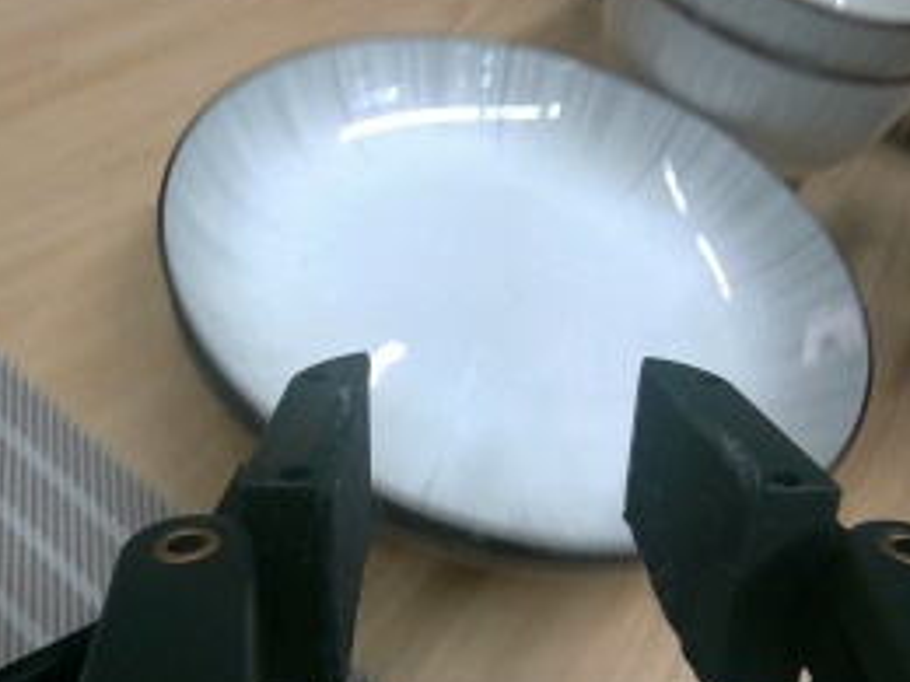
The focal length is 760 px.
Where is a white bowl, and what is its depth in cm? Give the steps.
Position in the image: (806, 117)
Endpoints: (614, 40), (882, 133)
Span in pixels = √((882 - 614)² + (133 - 40)²) = 284 px
True span ≈ 9.3 cm
Distance from the camera = focal length · true span / span in pixels = 760 · 9.3 / 284 = 24.9 cm
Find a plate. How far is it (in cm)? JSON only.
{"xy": [456, 211], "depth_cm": 23.2}
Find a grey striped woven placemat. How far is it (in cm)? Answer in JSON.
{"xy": [5, 498], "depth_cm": 16.9}
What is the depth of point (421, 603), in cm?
17.1
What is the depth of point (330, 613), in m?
0.073
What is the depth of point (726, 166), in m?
0.235
